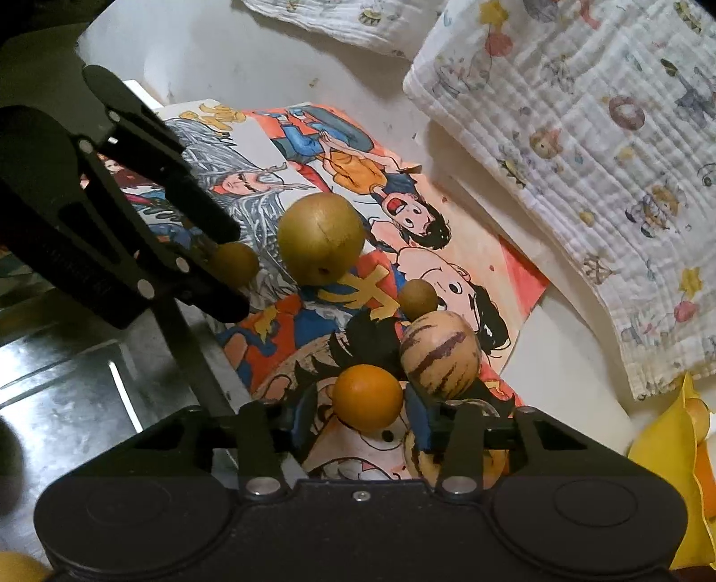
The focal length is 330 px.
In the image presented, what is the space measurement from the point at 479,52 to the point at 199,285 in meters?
0.289

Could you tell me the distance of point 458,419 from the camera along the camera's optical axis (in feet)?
0.288

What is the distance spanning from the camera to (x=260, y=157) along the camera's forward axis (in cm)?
27.3

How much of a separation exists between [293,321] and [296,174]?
15.9 cm

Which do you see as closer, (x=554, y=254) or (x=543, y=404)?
(x=543, y=404)

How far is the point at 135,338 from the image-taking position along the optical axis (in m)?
0.141

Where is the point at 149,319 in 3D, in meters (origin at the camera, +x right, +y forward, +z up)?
(-0.111, 0.150, -0.006)

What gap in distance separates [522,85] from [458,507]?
1.057 feet

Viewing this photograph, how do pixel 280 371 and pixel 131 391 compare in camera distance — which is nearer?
pixel 131 391

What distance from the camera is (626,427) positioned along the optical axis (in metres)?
0.283

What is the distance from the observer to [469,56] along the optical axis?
0.728 feet

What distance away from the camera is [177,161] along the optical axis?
5.58 inches

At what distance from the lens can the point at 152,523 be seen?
3.9 centimetres

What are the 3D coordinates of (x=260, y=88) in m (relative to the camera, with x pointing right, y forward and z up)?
(-0.176, 0.466, 0.378)

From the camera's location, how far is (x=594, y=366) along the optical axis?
0.314 meters

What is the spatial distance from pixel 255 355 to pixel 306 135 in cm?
26.7

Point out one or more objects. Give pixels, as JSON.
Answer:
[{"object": "metal tray", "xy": [67, 394]}]

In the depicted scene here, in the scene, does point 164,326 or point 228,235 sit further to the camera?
point 228,235
